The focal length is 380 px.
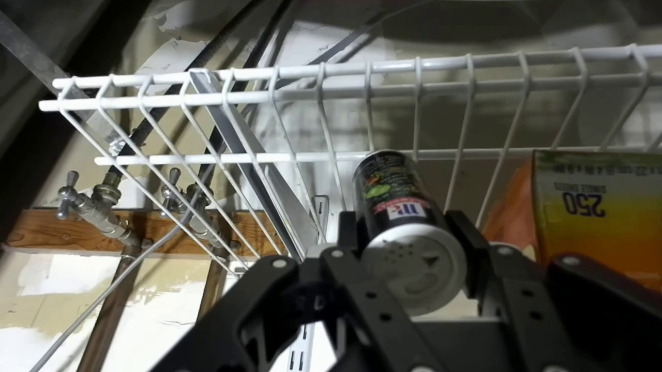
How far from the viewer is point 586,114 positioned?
567mm

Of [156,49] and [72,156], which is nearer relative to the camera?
[72,156]

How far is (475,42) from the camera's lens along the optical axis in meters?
0.675

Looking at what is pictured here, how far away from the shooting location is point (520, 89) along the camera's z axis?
0.181 meters

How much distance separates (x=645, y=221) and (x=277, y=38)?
2.282ft

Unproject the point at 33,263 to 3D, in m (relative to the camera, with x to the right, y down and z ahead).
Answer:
(-0.417, 0.105, 0.527)

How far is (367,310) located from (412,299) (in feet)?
0.211

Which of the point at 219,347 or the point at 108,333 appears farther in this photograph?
the point at 108,333

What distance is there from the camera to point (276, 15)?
0.642 meters

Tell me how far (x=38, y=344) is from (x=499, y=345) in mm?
578

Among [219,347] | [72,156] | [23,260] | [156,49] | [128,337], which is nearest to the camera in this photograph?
[219,347]

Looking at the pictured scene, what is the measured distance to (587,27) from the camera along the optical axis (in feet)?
2.157

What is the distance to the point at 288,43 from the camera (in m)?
0.736

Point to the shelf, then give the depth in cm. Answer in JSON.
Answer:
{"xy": [393, 65], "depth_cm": 19.7}

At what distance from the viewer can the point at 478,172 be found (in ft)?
1.768

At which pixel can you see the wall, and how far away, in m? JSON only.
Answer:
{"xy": [150, 320], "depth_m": 0.466}

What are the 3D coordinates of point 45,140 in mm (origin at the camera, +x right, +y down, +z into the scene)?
(-478, -80, 629)

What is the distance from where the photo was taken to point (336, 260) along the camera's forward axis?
0.122 m

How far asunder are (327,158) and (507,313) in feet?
0.530
